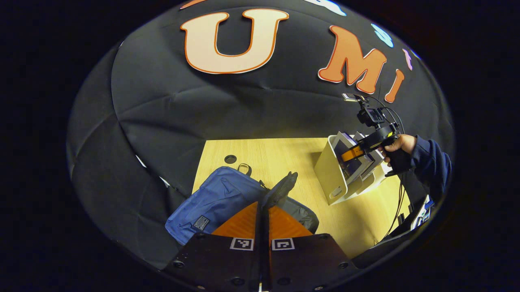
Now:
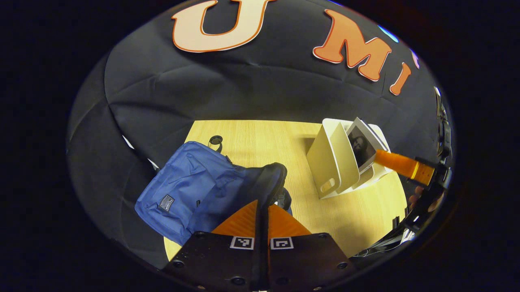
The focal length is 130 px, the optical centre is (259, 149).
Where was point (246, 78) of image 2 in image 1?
[258, 101]
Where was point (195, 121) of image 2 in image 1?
[207, 141]
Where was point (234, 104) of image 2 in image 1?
[246, 124]
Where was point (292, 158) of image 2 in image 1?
[301, 171]
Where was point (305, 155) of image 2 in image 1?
[313, 168]
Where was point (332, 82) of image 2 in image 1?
[333, 100]
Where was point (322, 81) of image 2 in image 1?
[325, 100]
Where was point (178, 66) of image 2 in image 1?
[192, 87]
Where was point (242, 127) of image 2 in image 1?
[253, 146]
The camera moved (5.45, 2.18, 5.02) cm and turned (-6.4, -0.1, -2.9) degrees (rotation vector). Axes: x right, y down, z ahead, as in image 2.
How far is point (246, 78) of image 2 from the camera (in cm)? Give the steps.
Match in image 1: (258, 101)
Lens distortion: too large to triangulate
Depth: about 39.0 cm
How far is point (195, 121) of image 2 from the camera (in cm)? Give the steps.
Match in image 1: (207, 141)
Lens distortion: too large to triangulate
Depth: about 58.5 cm
